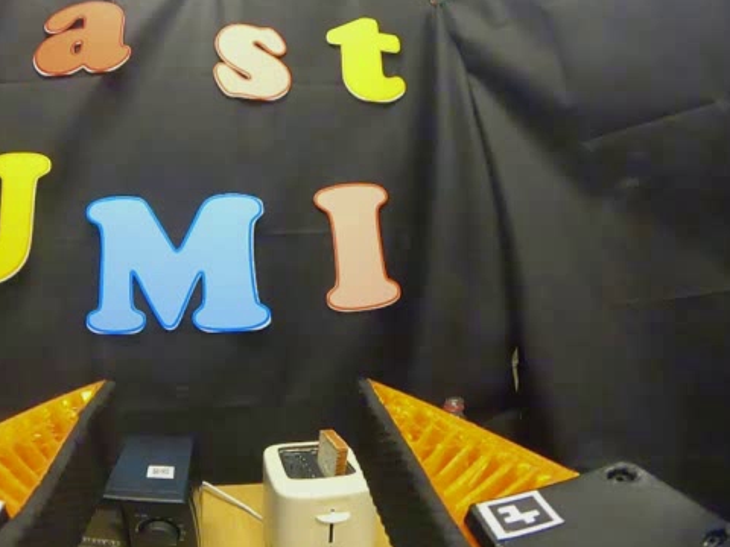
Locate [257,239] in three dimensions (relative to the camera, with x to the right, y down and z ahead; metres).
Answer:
(-0.207, -0.075, 0.934)

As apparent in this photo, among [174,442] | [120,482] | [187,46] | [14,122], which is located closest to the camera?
[120,482]

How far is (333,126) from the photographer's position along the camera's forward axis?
1.020 m

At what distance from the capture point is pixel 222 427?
882 millimetres

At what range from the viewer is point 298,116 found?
3.261ft

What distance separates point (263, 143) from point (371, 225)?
0.977ft

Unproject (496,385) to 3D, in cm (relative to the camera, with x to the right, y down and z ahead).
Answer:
(28.2, 27.4, 98.1)

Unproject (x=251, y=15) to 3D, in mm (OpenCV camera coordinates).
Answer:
(-246, -696, 987)

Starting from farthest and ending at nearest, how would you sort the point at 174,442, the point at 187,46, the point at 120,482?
the point at 187,46 > the point at 174,442 > the point at 120,482

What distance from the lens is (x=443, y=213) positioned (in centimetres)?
102.9

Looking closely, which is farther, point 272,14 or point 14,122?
point 272,14

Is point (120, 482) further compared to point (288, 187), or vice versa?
point (288, 187)

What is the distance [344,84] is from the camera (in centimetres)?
104.4

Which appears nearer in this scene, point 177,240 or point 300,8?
point 177,240

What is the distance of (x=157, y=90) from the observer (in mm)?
878

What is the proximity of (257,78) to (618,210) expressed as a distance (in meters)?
0.805

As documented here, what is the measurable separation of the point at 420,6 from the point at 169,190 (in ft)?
2.932

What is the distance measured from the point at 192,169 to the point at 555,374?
0.828 m

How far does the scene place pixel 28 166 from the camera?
75.8 centimetres

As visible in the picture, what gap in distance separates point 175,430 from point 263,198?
55.7cm

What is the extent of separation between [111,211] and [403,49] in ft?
2.732

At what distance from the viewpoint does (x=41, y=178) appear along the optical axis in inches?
30.35

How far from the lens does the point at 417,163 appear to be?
1.073 metres
